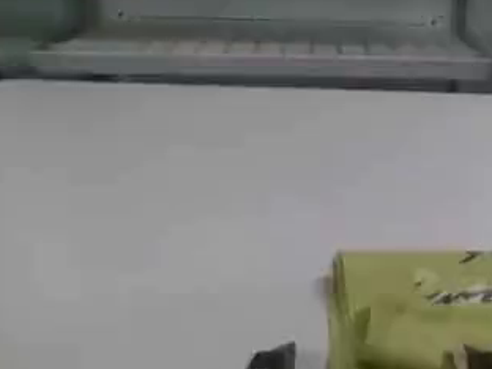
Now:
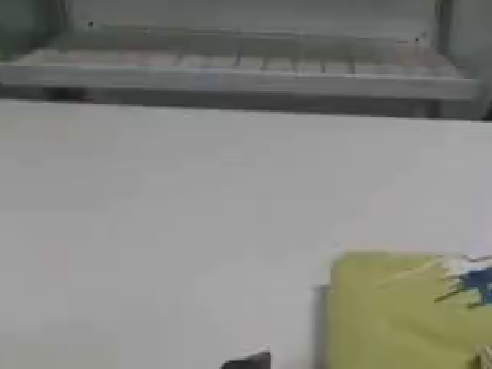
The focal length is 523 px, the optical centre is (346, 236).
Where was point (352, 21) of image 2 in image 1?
[370, 5]
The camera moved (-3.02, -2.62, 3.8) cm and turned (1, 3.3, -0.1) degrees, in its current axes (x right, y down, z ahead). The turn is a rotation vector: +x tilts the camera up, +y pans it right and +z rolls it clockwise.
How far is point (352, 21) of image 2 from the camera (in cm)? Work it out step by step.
Match in image 1: (370, 5)
Lens distortion: small
With the camera's turn undone = (370, 5) rotated by (-1, -3.3, 0.1) degrees = (340, 16)
Shift in x = 340 - 352 = -12 px
Pixels from centre = 340 - 346 = -6 px
Depth = (focal length * move right - pixels from centre * move ahead) / shift = (523 * (-3.02) - (-6) * 3.8) / (-12) = (-1579.46 - (-22.8)) / (-12) = -1556.66 / (-12) = 129.7 cm
